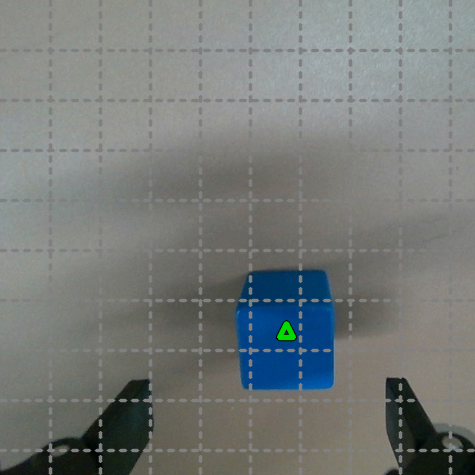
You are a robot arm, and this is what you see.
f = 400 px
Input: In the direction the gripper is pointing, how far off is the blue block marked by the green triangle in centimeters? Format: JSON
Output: {"value_cm": 3.6}
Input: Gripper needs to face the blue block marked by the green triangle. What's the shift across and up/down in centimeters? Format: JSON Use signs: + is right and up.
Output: {"right_cm": 0.7, "up_cm": 1.1}
